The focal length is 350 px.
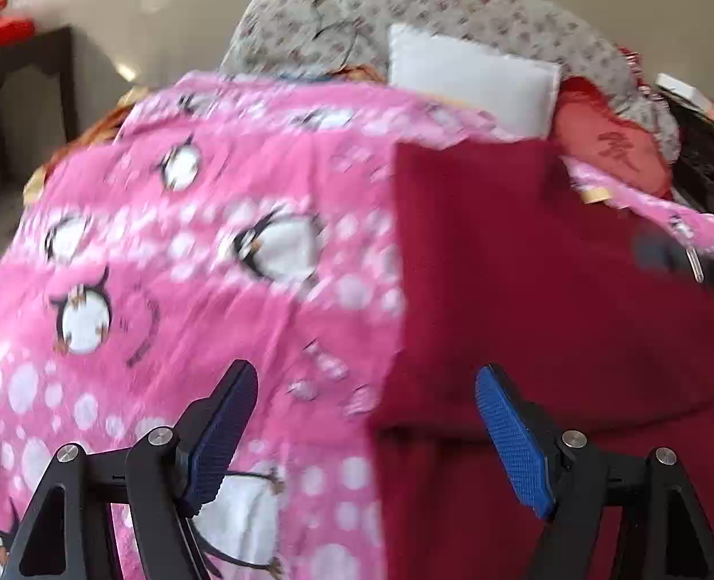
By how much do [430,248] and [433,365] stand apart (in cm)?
5.9

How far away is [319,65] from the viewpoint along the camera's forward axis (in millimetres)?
676

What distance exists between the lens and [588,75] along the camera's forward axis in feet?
2.143

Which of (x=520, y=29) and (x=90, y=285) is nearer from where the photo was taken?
(x=90, y=285)

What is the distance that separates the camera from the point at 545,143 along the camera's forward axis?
0.653 feet

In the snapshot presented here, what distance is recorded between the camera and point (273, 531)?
110 mm

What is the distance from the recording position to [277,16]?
0.641 metres

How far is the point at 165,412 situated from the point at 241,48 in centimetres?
88.5

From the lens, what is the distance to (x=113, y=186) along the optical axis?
21.9 centimetres

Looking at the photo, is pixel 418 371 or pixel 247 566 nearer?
pixel 247 566

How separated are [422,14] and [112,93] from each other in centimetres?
123.4

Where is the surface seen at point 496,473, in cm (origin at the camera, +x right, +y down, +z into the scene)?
(6.0, 8.0, 12.9)

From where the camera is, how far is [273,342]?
0.161 metres

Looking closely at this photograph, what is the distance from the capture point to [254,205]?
19.8cm

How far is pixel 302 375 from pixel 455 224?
0.355 ft

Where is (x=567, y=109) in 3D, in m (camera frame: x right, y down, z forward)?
(0.515, -0.440, 0.667)

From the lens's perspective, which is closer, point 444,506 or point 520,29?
point 444,506
